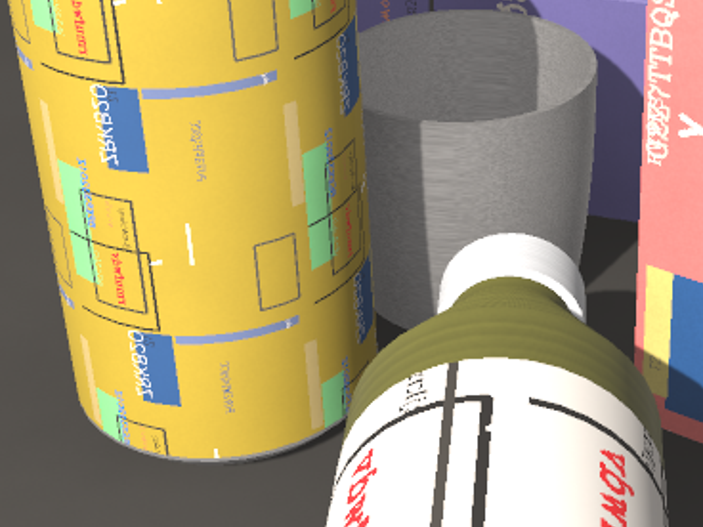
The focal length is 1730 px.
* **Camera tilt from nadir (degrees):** 58
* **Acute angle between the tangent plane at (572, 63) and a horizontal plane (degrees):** 90
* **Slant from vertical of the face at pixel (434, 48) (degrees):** 1
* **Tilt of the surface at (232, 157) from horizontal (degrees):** 90
